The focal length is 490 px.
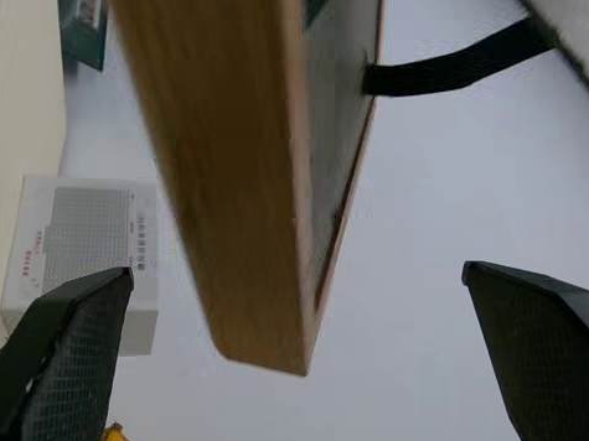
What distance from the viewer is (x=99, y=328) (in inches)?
3.08

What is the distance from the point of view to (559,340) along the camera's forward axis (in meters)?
0.077

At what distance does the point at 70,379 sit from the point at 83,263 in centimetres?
41.7

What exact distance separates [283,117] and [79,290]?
44 mm

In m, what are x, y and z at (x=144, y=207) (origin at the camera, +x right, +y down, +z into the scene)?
(-0.157, -0.014, 0.501)

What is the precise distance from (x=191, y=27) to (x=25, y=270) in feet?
1.443

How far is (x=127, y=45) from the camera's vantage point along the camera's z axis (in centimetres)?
7.3

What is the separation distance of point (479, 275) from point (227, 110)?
62 millimetres

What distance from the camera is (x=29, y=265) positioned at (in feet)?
1.429

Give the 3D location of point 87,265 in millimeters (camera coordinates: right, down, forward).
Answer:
(-196, 43, 447)

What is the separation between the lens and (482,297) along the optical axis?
10.1cm

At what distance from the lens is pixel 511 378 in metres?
0.090

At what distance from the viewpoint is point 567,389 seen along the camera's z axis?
0.245 feet

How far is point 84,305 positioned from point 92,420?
0.019 meters

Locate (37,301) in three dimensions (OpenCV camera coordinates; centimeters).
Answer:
(-4.1, 1.3, 7.5)

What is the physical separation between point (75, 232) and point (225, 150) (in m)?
0.433

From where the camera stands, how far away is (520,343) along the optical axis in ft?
0.286

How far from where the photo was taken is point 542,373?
0.264 feet
